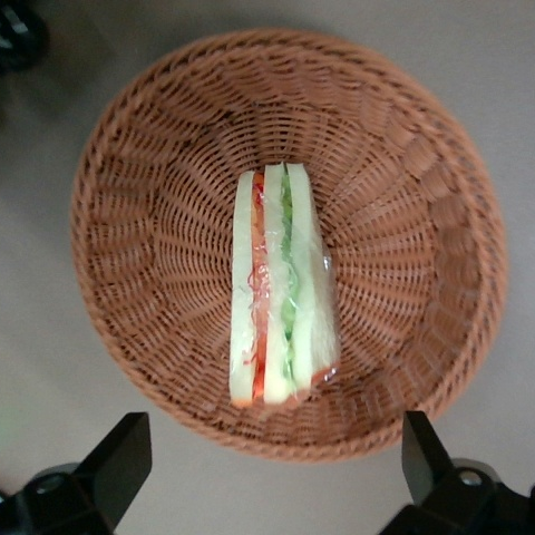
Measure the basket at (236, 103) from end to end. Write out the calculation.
Actual span: about 28.6 cm
Edges: (73, 245), (504, 245)
Span in the image = 504 - 73 = 431 px
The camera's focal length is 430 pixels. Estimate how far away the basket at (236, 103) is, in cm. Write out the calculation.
Distance from the camera = focal length * actual span / span in the image = 430 * 28.6 / 431 = 28.5 cm
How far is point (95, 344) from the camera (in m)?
0.40
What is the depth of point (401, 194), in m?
0.29
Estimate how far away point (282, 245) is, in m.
0.26
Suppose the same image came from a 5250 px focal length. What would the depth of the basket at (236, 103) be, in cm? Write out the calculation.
Distance from the camera = focal length * actual span / span in the image = 5250 * 28.6 / 431 = 348.4 cm
